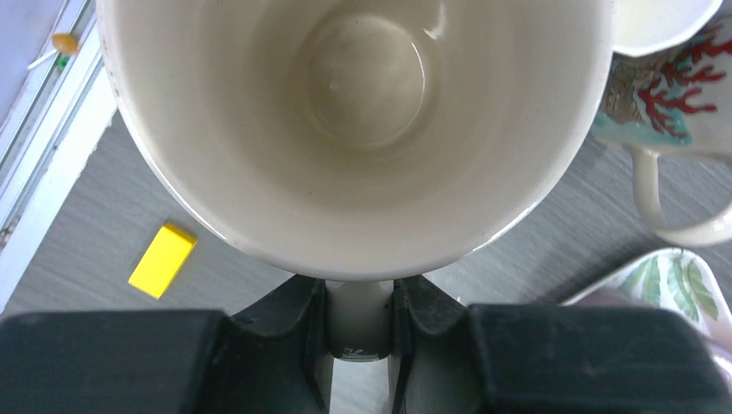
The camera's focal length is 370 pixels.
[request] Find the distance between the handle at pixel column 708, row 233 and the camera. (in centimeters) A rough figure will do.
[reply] 18
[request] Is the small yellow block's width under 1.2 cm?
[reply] No.
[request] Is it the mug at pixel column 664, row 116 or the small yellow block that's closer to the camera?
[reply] mug
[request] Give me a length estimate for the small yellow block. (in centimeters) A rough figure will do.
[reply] 5
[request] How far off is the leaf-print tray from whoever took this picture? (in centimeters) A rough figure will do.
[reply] 31
